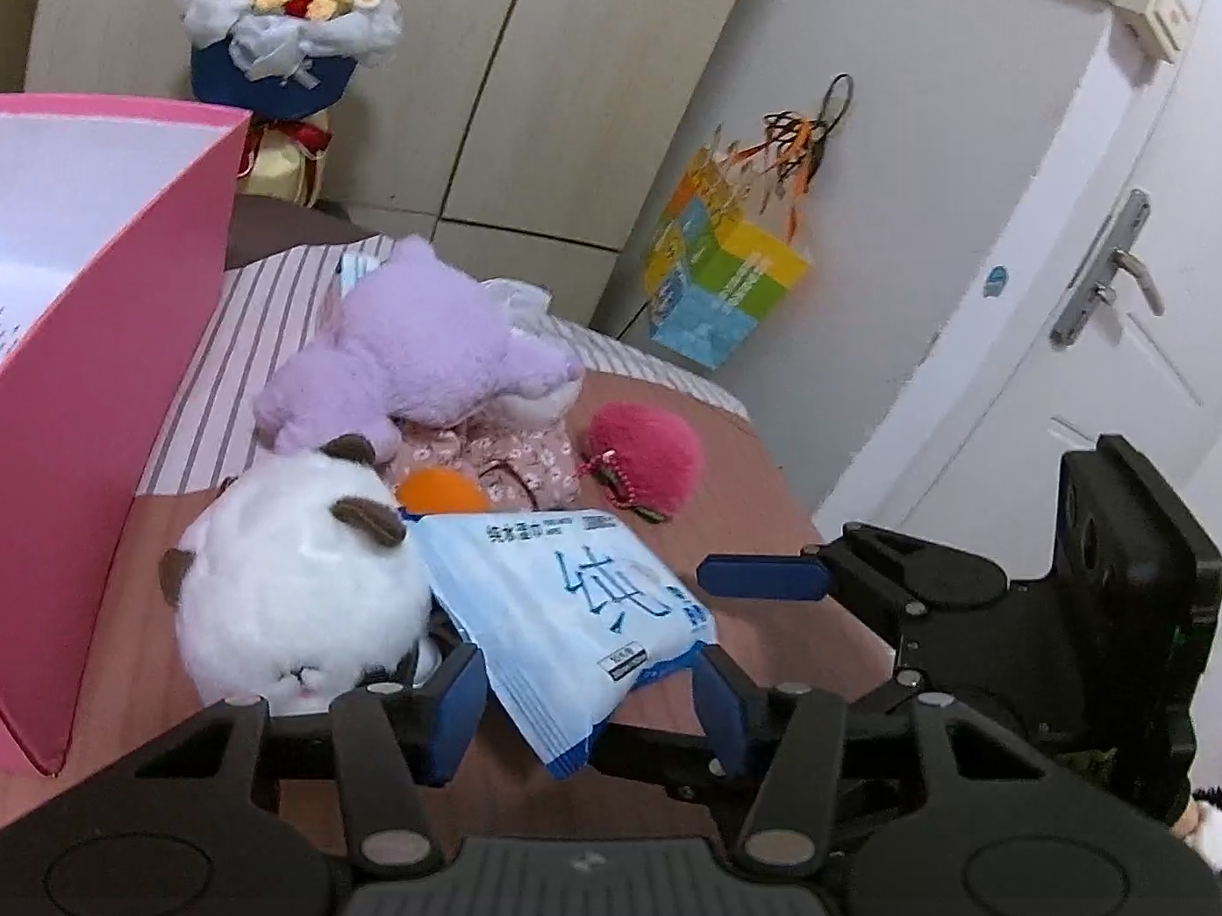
Prompt: If you extend the line from the pink pompom through the purple plush @ (418, 346) beyond the purple plush @ (418, 346), does it keep heading left or right horizontally? Return JSON.
Response: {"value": "left"}

Prompt: The purple plush @ (418, 346) would linger in the frame longest under a pan in which direction, right or left? Return JSON.
Response: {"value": "left"}

Prompt: If a robot correctly reported which side of the pink pompom the white plush @ (291, 599) is on, what did it report, left or right? Return JSON.
Response: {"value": "left"}

Prompt: Would swinging the camera right bring the pink box @ (52, 235) closer to the middle of the image? Return JSON.
Response: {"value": "no"}

Prompt: Is it true that the pink pompom is closer to the camera than the white plush @ (291, 599)? Return JSON.
Response: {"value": "no"}

